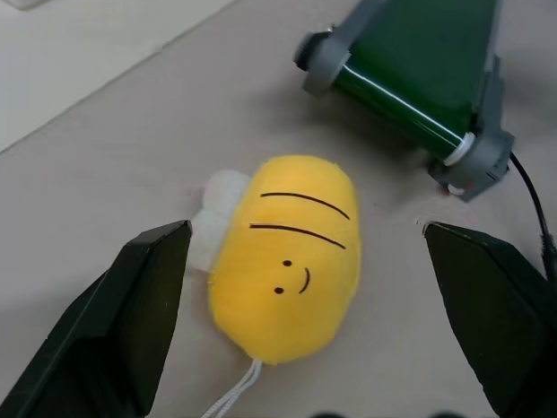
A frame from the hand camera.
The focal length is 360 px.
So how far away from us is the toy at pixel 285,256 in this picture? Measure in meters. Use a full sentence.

The distance between the lens and the toy at pixel 285,256 is 0.145 meters.

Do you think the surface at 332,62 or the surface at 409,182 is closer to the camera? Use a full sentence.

Out of the surface at 332,62 and the surface at 409,182, closest to the camera is the surface at 332,62.

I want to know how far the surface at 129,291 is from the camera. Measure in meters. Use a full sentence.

Seen from the camera, the surface at 129,291 lies at a depth of 0.065 meters.

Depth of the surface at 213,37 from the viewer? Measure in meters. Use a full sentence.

From the viewpoint of this photo, the surface at 213,37 is 0.259 meters away.

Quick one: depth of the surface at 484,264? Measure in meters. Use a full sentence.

Relative to the camera, the surface at 484,264 sits at a depth of 0.076 meters.

